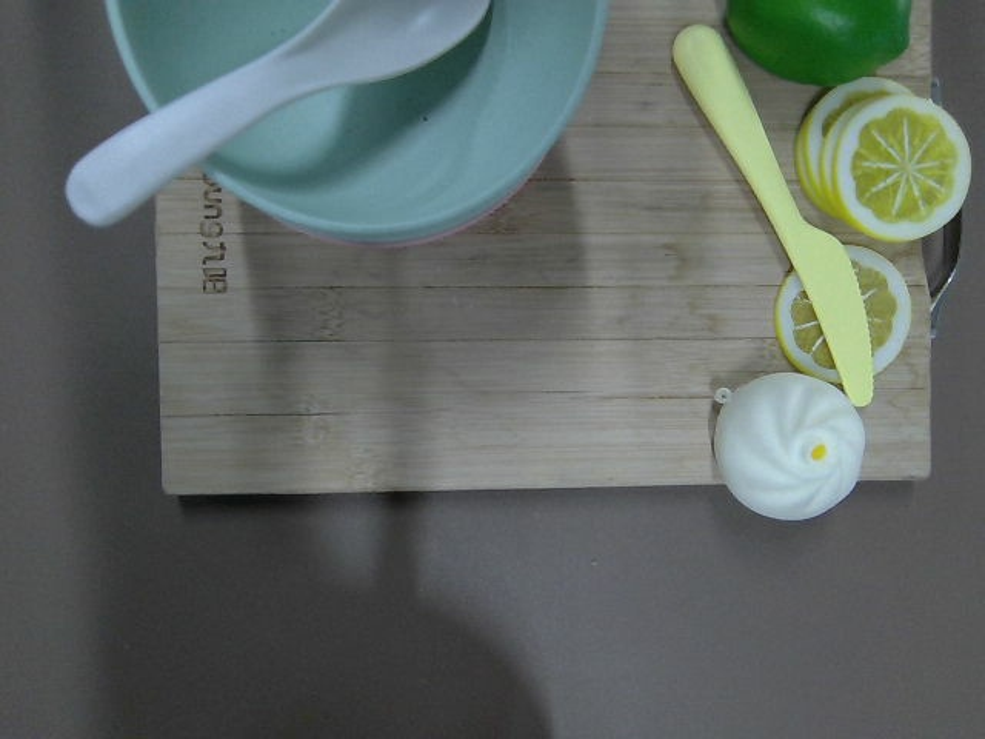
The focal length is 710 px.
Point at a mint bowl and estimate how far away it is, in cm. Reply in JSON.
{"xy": [402, 160], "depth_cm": 24.4}
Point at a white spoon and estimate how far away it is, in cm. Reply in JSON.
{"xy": [360, 39], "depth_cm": 22.3}
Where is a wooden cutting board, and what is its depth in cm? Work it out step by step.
Location: (548, 347)
Opposite edges: (157, 254), (775, 239)
Span in pixels = √((775 − 157)² + (254 − 239)²) = 618 px
Actual span ≈ 26.1 cm
Distance from the camera = focal length × actual span ÷ span in pixels = 710 × 26.1 ÷ 618 = 30.0 cm
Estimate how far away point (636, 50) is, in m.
0.300
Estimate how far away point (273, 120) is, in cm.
23.5
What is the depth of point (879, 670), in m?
0.327
